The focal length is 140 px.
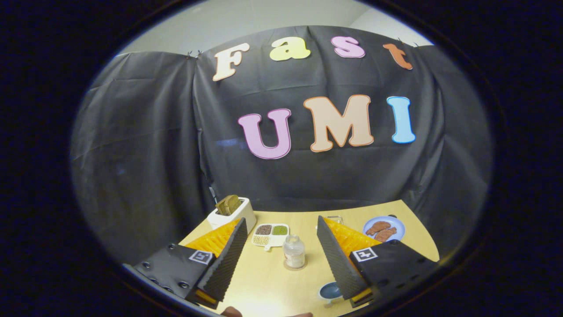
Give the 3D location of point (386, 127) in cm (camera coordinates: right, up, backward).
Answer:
(56.0, 23.4, -62.9)

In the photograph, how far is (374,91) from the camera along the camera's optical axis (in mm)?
574

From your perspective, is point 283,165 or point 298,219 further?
point 283,165

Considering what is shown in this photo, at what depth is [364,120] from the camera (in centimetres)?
63.9

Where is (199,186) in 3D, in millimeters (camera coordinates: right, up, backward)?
(-589, -175, -850)

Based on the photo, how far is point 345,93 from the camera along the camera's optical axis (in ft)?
2.00

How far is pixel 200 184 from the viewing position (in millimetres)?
868

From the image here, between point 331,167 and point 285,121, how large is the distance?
1.219 feet

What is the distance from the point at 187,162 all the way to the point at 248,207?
0.57 m

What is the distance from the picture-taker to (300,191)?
0.82m

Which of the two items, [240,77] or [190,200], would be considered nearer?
[240,77]

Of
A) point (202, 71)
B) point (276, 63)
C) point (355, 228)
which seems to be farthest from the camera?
point (202, 71)

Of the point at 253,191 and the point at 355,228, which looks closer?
the point at 355,228

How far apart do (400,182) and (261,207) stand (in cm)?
90.8

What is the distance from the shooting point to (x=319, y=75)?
0.59m

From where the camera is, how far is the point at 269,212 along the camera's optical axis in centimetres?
72.3

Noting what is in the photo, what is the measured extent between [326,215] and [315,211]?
0.20 m

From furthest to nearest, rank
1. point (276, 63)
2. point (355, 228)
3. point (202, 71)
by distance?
1. point (202, 71)
2. point (276, 63)
3. point (355, 228)

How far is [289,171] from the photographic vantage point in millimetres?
797

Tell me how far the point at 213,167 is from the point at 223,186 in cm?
16.9

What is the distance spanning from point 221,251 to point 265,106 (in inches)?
29.70

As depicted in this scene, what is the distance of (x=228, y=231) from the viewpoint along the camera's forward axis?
0.353 feet

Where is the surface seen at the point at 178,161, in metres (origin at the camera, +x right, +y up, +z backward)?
(-0.694, 0.017, -0.756)
